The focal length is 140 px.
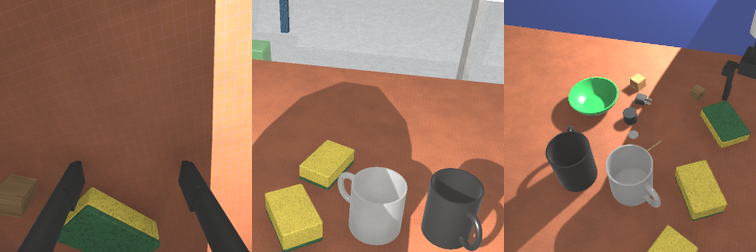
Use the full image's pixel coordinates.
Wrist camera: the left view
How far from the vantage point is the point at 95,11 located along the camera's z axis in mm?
90

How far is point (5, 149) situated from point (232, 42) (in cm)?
20.6

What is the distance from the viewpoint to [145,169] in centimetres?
14.3

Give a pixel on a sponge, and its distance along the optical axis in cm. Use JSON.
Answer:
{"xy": [109, 230], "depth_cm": 14.0}

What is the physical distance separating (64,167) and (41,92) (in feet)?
0.249

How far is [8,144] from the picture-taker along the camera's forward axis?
0.131 m

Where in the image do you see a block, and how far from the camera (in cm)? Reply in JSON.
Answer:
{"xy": [14, 196], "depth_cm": 12.7}

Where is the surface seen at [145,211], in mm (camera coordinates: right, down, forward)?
(25, 106, 170)

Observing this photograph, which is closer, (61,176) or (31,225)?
(61,176)

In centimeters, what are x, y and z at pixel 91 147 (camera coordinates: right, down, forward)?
(-3.3, 2.1, 13.2)

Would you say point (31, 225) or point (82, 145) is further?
point (31, 225)

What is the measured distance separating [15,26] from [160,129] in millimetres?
127

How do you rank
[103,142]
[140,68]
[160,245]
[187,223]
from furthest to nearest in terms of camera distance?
[160,245] → [187,223] → [103,142] → [140,68]

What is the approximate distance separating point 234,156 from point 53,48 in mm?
183

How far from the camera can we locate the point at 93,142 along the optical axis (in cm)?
12.9

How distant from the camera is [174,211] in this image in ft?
0.557

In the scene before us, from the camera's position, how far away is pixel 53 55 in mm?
100

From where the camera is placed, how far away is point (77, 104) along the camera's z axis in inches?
4.52

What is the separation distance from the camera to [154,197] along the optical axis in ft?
0.526
